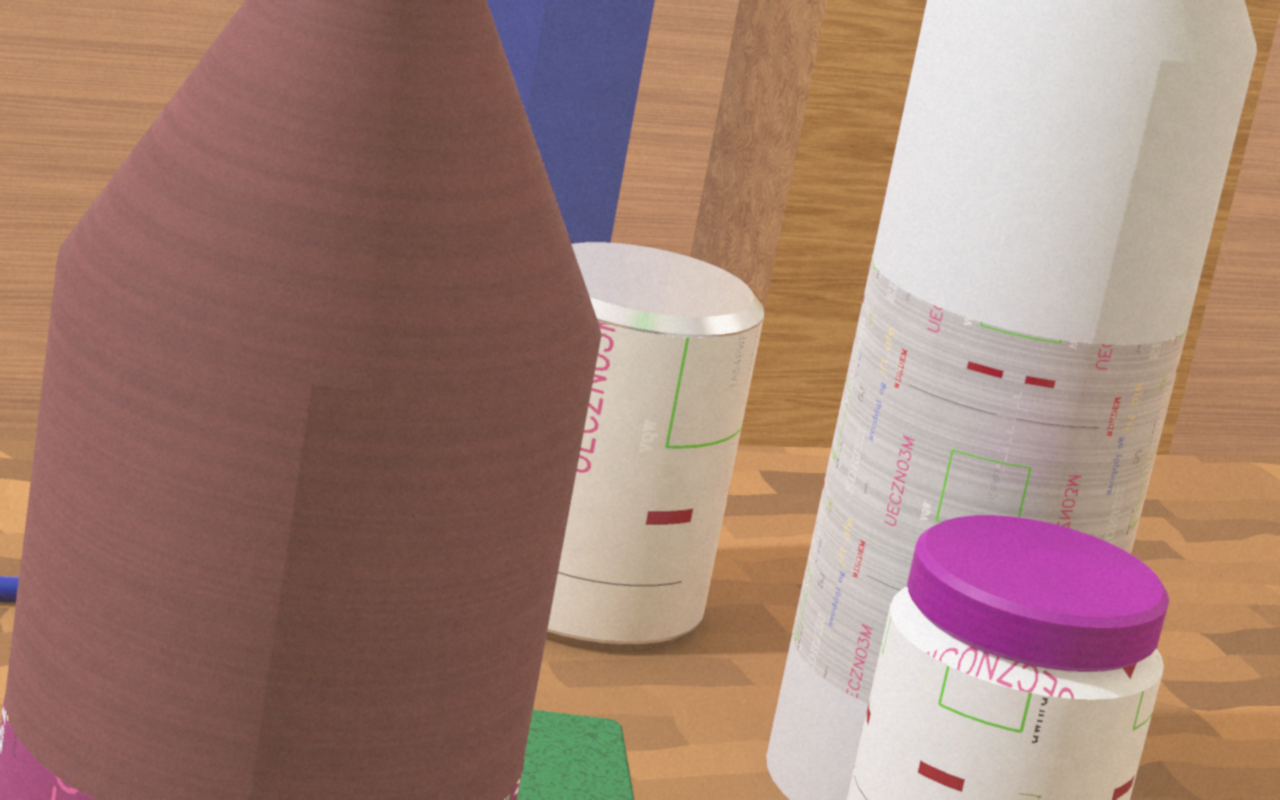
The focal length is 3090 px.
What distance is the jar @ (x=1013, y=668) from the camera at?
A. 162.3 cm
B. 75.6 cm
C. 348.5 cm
B
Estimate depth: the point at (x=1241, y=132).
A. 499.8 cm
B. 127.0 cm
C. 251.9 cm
C
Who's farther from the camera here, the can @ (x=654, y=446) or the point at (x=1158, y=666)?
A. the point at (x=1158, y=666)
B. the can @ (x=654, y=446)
B
